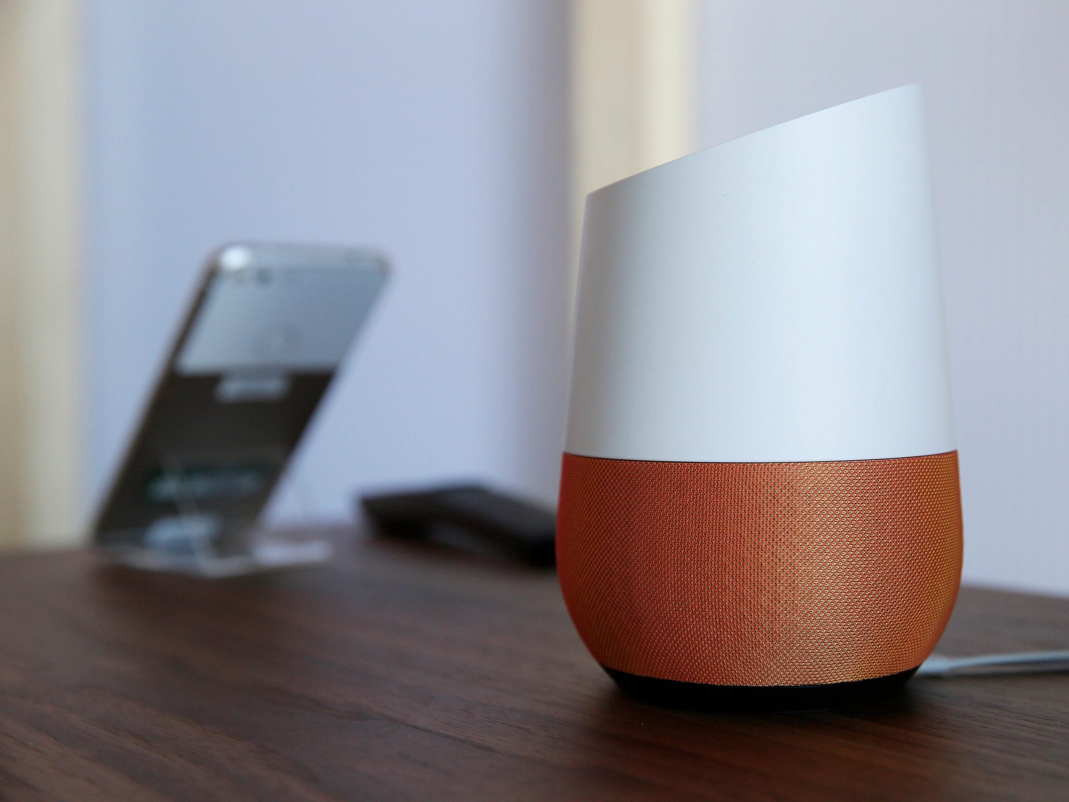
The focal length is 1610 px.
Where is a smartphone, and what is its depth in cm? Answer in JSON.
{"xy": [236, 394], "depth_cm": 61.6}
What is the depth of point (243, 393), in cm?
61.9
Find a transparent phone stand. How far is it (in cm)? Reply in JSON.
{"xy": [212, 549], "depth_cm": 63.9}
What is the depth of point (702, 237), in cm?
36.5
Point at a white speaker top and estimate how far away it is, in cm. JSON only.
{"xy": [768, 300], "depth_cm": 36.2}
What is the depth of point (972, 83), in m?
0.775
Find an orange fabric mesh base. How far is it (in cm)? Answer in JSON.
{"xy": [759, 567], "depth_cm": 36.3}
